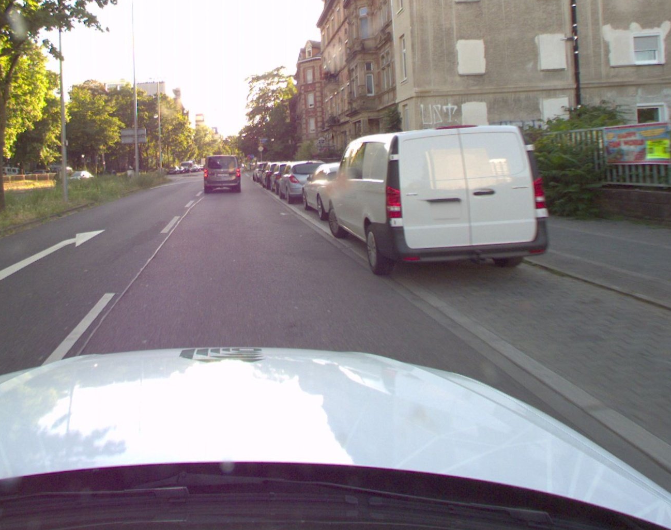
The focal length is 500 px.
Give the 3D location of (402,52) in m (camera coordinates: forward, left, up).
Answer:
(27.14, -3.59, 11.29)

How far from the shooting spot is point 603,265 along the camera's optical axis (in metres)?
7.19

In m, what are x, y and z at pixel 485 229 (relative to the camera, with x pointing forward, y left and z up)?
(6.48, -1.66, 0.46)

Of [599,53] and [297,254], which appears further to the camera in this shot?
[599,53]

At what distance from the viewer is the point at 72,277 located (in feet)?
20.5

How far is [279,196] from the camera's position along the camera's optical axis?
830 inches

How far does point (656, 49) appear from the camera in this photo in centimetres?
2774

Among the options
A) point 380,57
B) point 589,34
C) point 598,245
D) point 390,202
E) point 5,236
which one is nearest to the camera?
point 390,202

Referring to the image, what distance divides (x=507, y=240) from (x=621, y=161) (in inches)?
214

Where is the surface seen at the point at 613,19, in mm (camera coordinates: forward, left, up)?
(26798, -13407, 12092)

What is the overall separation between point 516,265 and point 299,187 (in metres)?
11.2

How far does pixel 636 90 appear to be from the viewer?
27.7 m

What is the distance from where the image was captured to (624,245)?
8317 mm

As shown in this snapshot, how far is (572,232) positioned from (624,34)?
2298 centimetres

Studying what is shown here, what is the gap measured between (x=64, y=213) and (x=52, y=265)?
8.02 meters

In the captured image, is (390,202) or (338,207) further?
(338,207)

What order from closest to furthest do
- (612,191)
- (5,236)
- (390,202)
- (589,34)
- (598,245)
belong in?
(390,202) → (598,245) → (5,236) → (612,191) → (589,34)

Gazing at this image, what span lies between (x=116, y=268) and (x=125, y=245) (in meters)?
2.03

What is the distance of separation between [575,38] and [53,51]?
81.8ft

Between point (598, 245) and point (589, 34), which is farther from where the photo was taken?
point (589, 34)

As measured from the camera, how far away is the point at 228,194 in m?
23.4

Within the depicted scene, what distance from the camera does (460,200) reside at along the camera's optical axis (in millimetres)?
6298

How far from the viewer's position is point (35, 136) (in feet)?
145
